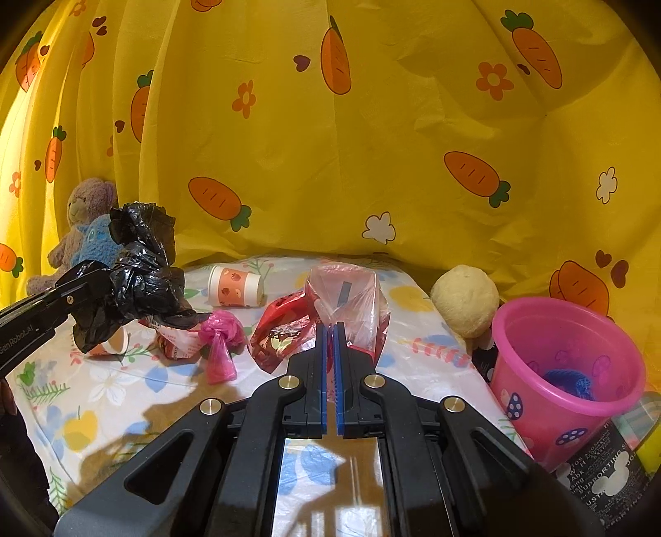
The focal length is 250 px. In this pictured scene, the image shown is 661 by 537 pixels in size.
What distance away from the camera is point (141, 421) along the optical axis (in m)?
0.184

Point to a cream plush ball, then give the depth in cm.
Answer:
(465,300), 40.2 cm

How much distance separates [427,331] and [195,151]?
0.569m

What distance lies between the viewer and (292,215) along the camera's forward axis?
1.564 ft

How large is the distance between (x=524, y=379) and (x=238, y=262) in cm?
53.8

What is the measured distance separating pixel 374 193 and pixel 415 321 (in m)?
0.224

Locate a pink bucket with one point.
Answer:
(570,372)

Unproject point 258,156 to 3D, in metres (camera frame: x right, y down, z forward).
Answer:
(-0.135, -0.220, 0.445)

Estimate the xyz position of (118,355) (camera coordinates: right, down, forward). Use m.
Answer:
(-0.315, 0.128, 0.270)

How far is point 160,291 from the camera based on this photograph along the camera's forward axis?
145 mm

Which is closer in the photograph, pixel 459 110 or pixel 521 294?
pixel 459 110

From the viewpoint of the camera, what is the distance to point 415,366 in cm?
28.4

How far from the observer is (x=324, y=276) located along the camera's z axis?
0.142m

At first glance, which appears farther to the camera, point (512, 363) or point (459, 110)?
point (459, 110)

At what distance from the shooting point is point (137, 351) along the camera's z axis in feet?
0.942

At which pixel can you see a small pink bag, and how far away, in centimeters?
[221, 343], 28.9 centimeters

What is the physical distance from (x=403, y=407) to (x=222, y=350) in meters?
0.273

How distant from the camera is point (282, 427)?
0.211 feet

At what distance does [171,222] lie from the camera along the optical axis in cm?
19.3

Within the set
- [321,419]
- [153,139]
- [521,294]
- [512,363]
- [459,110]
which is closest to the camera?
[321,419]
